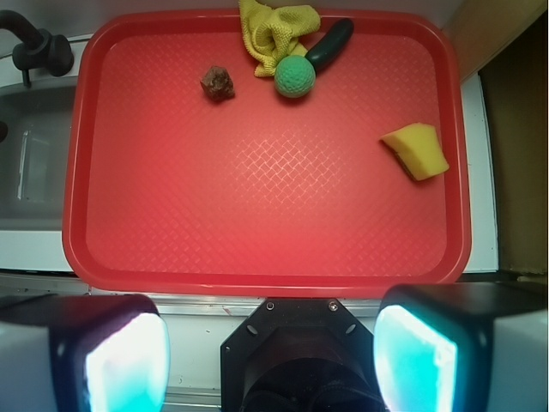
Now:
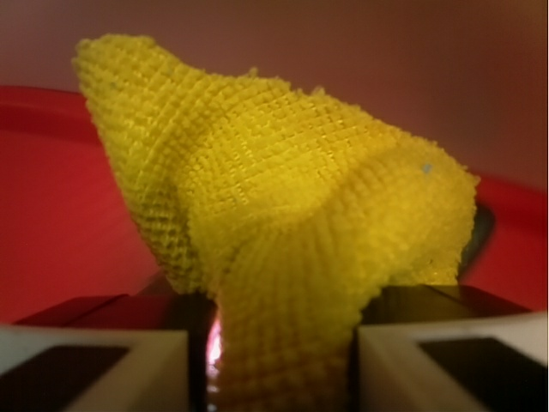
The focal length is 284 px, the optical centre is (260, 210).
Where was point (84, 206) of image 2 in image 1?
[167, 59]
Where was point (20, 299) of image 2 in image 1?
[144, 105]
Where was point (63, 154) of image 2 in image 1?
[153, 40]
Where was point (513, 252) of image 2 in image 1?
[375, 45]
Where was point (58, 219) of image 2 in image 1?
[157, 67]
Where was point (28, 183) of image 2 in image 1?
[139, 56]
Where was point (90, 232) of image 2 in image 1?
[172, 69]
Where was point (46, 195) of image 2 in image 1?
[149, 59]
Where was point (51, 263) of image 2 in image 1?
[156, 86]
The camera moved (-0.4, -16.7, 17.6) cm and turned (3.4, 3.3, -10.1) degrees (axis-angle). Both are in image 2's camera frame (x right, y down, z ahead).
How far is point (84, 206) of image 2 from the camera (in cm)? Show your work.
Match in image 1: (167, 59)
Lens distortion: too large to triangulate
Depth by eye ≈ 14.0 cm
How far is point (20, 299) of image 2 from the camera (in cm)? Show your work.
Match in image 1: (144, 105)
Lens distortion: too large to triangulate
Depth by eye ≈ 13.3 cm
